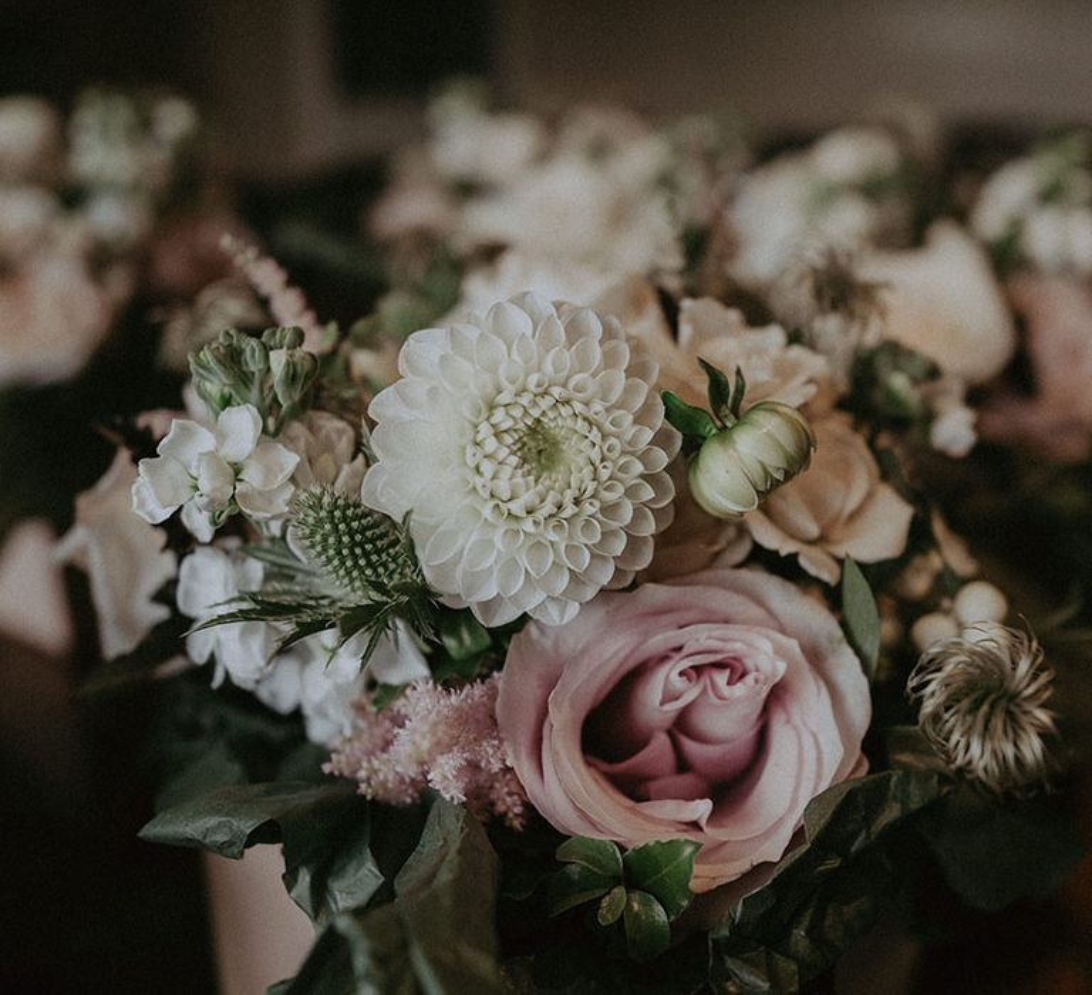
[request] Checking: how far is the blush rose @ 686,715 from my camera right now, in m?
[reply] Roughly 0.314m
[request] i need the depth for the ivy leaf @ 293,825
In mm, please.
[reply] Roughly 296mm
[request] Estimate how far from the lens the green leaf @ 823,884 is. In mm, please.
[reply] Roughly 298mm
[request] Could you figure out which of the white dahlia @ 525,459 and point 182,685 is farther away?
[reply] Point 182,685
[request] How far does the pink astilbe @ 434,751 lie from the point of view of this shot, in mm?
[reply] Roughly 292mm
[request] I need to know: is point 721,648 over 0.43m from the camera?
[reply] No
